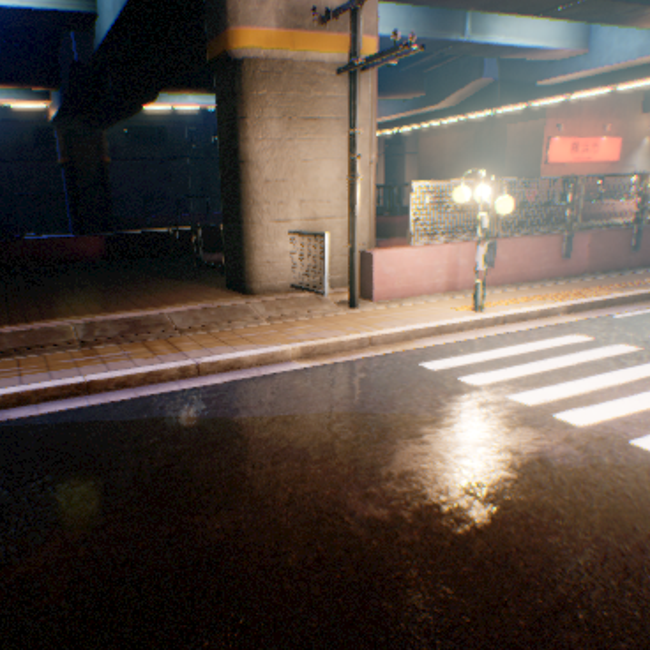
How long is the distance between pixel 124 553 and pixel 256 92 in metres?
9.49

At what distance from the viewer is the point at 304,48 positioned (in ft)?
37.2

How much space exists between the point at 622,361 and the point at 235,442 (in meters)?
5.64

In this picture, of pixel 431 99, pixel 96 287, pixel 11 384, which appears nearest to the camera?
pixel 11 384

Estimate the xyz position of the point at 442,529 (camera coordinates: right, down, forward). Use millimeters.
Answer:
(831, 1485, 4129)

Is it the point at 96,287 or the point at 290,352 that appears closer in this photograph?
the point at 290,352

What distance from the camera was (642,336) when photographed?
9.59 meters

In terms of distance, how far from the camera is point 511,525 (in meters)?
4.20

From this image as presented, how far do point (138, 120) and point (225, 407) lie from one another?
4872 centimetres

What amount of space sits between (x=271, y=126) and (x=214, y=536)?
9.14m

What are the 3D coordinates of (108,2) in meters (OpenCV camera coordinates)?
(-6.26, -9.20, 16.26)

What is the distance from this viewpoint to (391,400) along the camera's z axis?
675 centimetres

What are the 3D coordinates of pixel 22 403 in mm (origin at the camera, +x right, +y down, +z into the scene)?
(-3718, 962, 6463)

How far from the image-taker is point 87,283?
46.3 ft

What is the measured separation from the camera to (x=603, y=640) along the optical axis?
10.3 ft

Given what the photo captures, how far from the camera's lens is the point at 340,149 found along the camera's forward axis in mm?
12199

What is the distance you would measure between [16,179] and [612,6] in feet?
137

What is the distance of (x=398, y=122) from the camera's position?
42.8m

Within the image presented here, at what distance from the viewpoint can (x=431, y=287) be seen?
40.0 ft

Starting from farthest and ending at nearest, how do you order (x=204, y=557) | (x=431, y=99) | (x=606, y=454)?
(x=431, y=99) → (x=606, y=454) → (x=204, y=557)

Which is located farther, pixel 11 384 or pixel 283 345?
pixel 283 345

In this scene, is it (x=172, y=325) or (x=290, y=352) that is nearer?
(x=290, y=352)

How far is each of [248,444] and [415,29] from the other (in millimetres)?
22668
